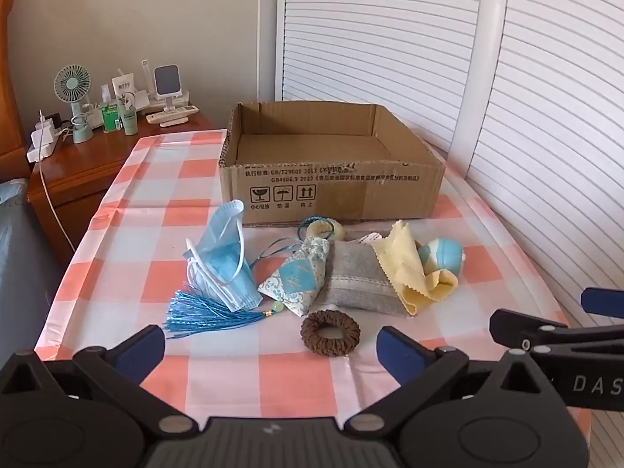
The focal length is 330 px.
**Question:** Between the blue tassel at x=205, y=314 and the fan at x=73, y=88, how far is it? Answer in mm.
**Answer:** ~738mm.

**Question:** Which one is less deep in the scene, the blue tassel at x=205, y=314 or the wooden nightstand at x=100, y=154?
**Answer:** The blue tassel.

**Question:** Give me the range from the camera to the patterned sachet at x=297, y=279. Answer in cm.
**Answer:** ~28.1cm.

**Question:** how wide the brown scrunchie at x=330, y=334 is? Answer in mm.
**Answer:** ~48mm.

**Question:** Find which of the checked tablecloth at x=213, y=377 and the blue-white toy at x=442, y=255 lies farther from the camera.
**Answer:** The blue-white toy.

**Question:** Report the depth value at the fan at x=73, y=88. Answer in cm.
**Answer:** ~63.8cm.

